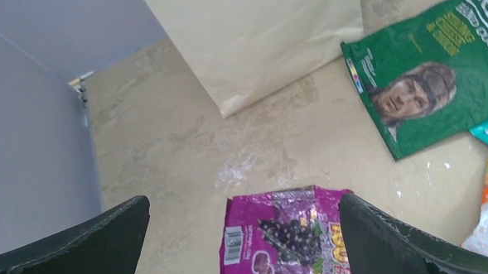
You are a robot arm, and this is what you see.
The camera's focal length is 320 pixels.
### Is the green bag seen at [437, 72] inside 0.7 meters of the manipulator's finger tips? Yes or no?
yes

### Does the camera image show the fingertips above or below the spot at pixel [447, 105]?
below

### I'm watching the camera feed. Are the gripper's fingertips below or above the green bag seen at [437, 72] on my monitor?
below

